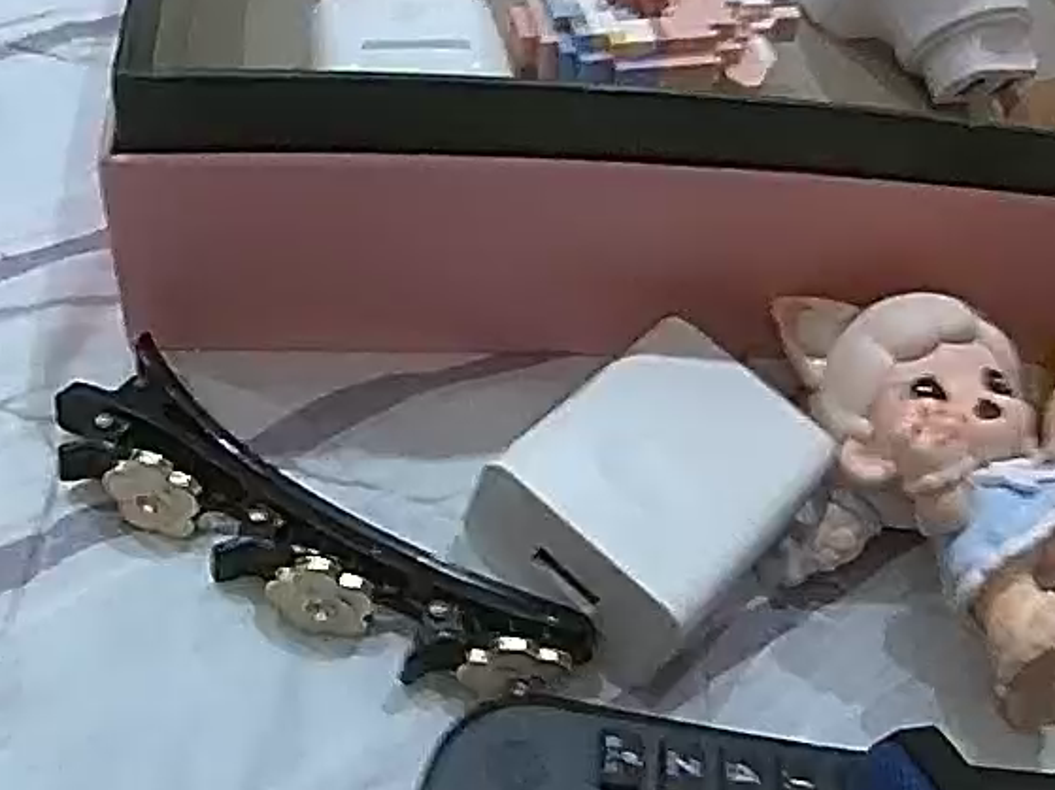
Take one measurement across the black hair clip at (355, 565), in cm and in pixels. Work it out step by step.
Physical size: about 9.1 cm
Opposite edges: (62, 388), (554, 686)
Size in pixels = sqrt((554 - 62)^2 + (686 - 388)^2) = 575 px
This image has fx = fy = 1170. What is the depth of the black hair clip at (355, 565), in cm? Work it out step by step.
Depth = focal length * physical size / size in pixels = 1170 * 9.1 / 575 = 18.5 cm
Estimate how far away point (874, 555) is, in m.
0.190
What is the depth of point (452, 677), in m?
0.169
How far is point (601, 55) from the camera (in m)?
0.227
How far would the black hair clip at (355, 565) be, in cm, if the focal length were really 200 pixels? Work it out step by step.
Depth = focal length * physical size / size in pixels = 200 * 9.1 / 575 = 3.2 cm
